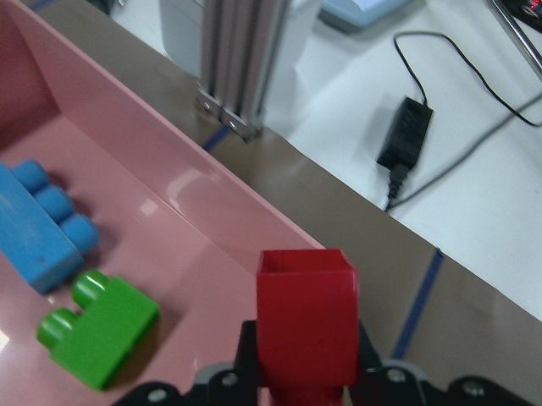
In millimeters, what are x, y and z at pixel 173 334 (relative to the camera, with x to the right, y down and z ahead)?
(-75, 99, 297)

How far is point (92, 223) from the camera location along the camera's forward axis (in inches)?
11.80

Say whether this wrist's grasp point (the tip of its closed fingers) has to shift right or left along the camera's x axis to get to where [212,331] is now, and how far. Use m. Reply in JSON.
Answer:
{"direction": "left", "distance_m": 0.058}

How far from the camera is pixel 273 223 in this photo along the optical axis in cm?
25.1

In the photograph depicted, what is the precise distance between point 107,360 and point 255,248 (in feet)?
0.399

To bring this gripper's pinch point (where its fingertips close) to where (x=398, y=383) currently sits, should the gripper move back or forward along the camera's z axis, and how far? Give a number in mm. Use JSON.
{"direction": "back", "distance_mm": 51}

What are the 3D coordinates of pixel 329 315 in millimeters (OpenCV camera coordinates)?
(17, 34, 118)

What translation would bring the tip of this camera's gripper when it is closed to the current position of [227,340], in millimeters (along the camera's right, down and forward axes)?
(-47, 48, 142)

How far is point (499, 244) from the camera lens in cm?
48.2

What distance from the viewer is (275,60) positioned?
1.036ft

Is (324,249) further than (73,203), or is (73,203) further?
(73,203)

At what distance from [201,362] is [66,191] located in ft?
0.591

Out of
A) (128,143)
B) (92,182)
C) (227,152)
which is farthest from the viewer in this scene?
(227,152)

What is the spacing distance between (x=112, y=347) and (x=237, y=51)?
0.769 feet

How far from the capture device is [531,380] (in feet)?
1.100

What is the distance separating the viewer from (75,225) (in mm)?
290

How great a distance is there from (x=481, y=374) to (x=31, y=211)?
1.245 ft

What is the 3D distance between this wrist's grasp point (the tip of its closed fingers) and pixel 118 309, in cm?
15.9

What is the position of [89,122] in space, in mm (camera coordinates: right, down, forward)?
(-155, -69, 333)

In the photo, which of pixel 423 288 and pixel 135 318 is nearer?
pixel 135 318

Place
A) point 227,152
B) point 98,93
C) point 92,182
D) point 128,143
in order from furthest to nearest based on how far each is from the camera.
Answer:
1. point 227,152
2. point 92,182
3. point 128,143
4. point 98,93

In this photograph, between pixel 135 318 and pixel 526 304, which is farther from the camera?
pixel 526 304

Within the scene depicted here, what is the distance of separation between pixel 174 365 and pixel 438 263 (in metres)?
0.250

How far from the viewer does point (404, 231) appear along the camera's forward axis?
37.9 cm

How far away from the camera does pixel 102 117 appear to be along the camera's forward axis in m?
0.312

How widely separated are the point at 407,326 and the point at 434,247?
0.085 m

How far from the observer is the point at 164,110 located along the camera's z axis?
38.6cm
